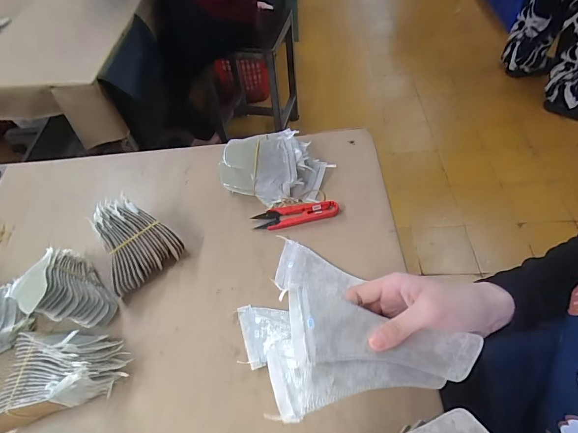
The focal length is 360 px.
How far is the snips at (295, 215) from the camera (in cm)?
47.8
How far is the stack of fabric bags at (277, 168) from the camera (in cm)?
49.7
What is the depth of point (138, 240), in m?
0.416
